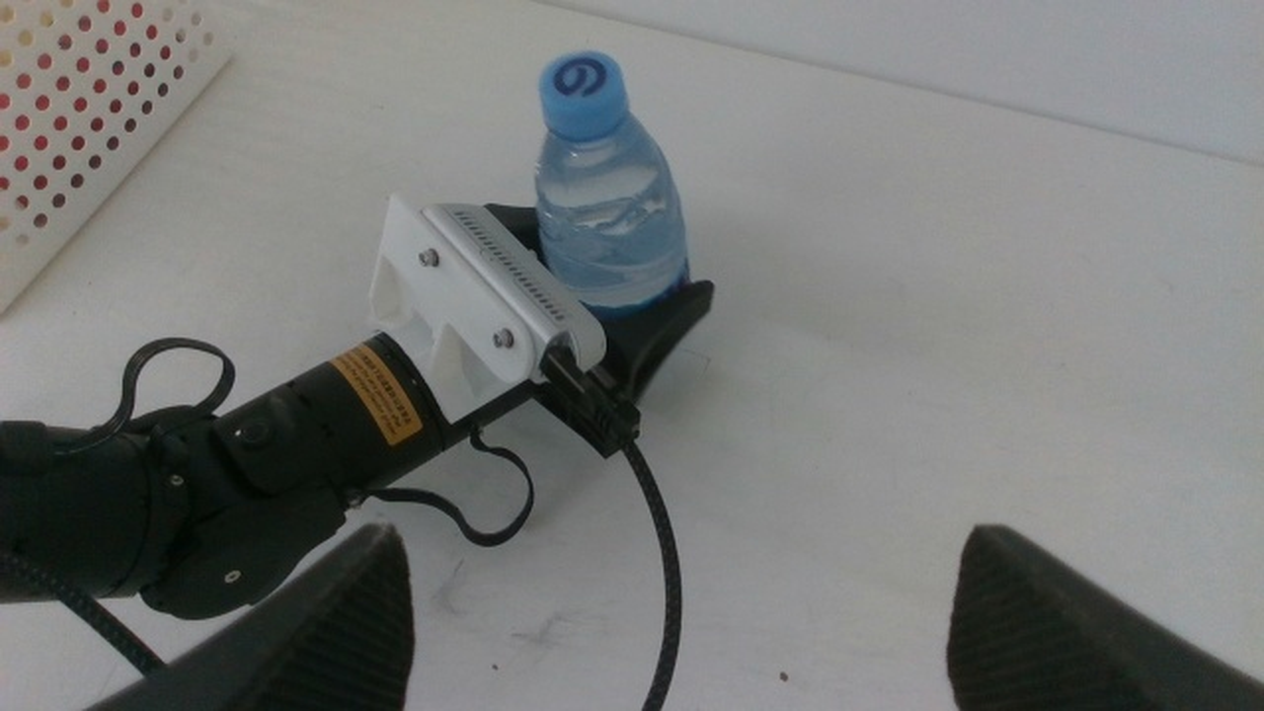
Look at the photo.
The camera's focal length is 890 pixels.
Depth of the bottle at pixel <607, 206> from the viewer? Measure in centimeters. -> 33.4 cm
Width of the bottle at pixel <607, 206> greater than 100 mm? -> no
